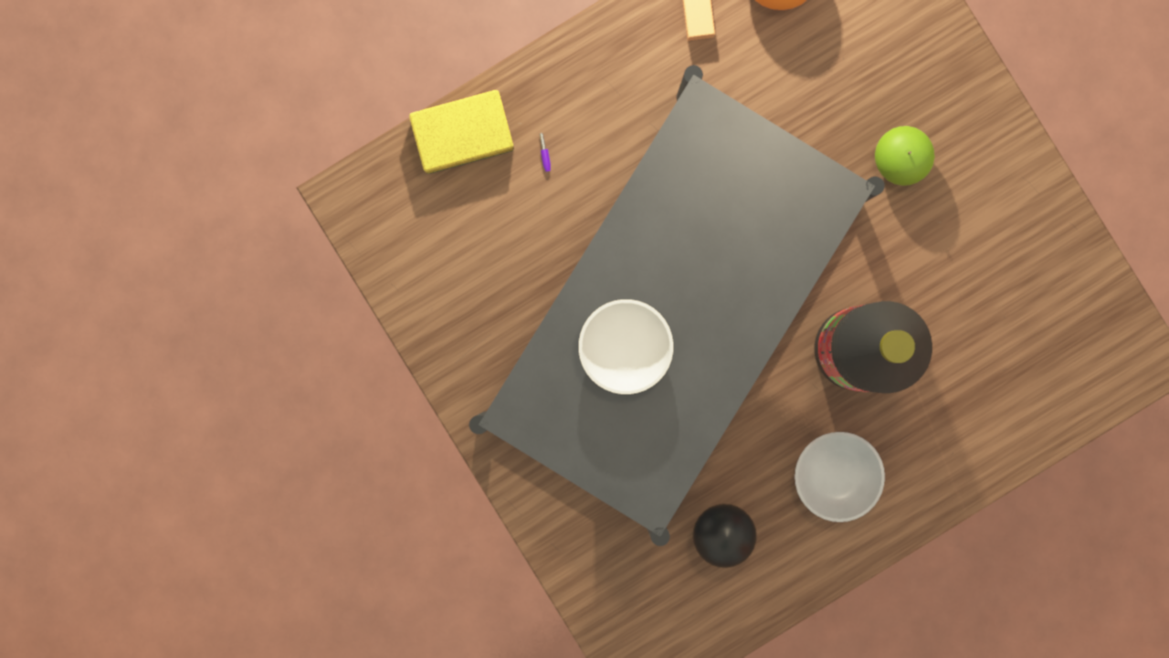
- range the ball at (724, 535) to the bottle at (874, 347): 0.3 m
- the bottle at (874, 347) camera depth: 2.0 m
- the point at (857, 493) distance to camera: 2.3 m
- the plug at (544, 154) depth: 2.3 m
- depth of the bowl at (626, 346): 2.1 m
- the plug at (544, 154) → the bowl at (626, 346) length: 0.3 m
- depth gap the point at (218, 557) vs the ball at (724, 535): 0.8 m
